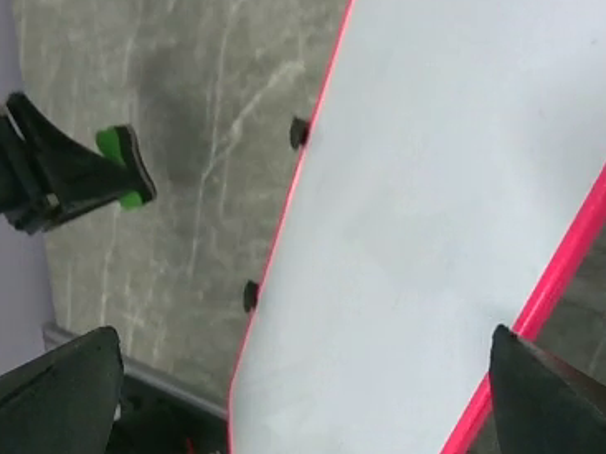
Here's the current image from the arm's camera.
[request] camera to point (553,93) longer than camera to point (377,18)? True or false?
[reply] false
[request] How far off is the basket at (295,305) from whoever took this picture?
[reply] This photo doesn't show any basket.
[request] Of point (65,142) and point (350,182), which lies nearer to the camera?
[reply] point (350,182)
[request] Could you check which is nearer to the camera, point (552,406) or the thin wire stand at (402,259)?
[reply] I don't see any thin wire stand in this image.
